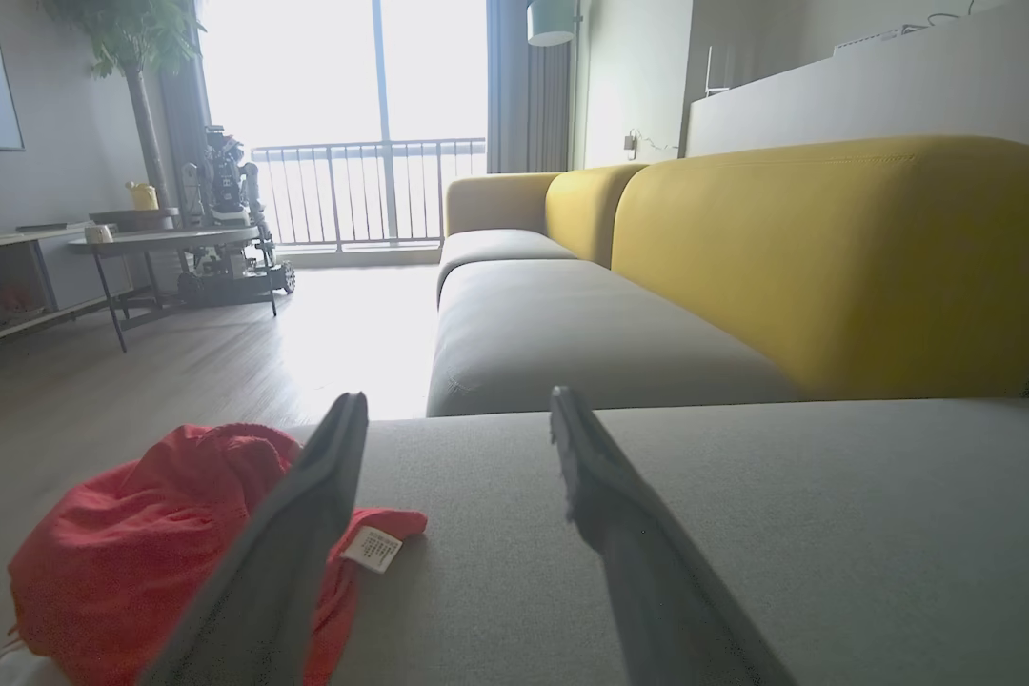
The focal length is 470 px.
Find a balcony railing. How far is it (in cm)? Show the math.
Location: (370, 181)
Opposite edges: (369, 143), (374, 242)
Size in the image = sqrt((374 - 369)^2 + (242 - 143)^2) = 99 px
Real size: about 81.0 cm
Distance = focal length * real size / size in the image = 470 * 81.0 / 99 = 384.5 cm
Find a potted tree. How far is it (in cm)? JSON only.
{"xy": [131, 57], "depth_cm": 272.9}
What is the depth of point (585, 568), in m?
0.307
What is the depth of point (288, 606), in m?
0.067
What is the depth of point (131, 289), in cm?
269.0
